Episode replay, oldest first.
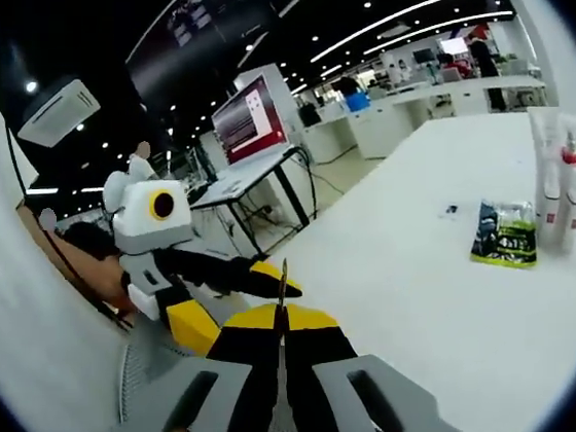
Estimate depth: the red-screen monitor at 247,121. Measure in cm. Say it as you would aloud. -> Sixty-five centimetres.
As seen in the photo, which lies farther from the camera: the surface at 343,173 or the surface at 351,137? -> The surface at 351,137.
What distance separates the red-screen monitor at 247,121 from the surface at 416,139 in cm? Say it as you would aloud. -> Sixty-eight centimetres.
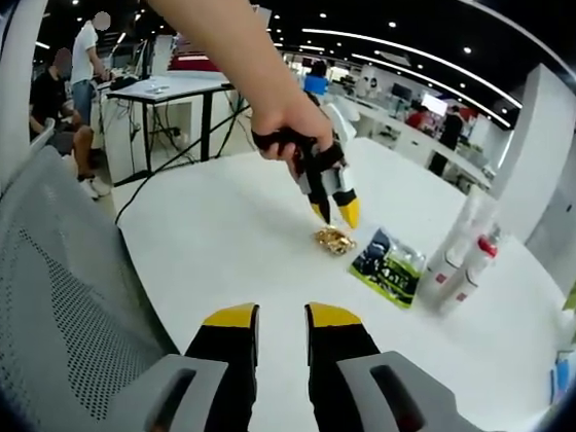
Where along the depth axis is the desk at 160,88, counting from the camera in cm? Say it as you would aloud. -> Thirty-seven centimetres.
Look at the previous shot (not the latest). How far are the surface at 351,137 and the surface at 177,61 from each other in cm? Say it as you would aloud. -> Three hundred eighty-three centimetres.
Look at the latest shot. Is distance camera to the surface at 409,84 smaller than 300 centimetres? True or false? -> False.
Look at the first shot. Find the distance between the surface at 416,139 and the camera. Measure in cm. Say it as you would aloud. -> Seventy-six centimetres.
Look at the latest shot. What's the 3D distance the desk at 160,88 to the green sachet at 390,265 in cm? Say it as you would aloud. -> Sixty centimetres.
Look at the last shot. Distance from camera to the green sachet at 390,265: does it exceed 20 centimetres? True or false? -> True.
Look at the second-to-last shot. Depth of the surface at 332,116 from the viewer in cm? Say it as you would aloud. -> Three hundred twenty-six centimetres.
